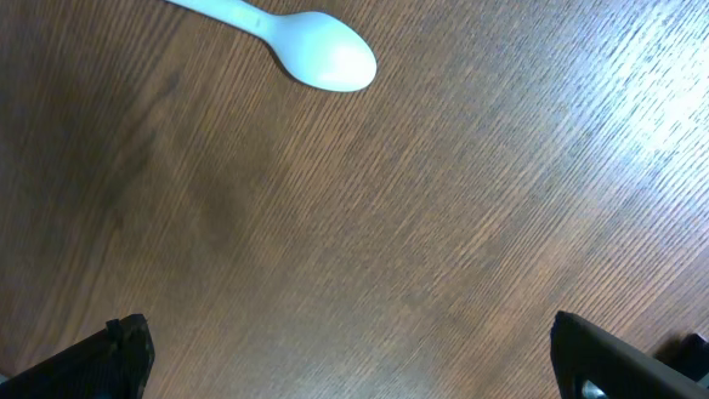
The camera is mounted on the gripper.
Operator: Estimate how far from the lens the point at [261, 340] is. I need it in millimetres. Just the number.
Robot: 255
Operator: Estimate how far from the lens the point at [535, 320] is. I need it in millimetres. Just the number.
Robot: 233
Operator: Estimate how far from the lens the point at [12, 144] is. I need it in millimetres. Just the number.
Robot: 227
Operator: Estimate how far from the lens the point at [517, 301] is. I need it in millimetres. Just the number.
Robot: 231
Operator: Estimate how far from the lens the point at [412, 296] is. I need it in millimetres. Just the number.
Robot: 235
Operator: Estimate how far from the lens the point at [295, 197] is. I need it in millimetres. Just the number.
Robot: 222
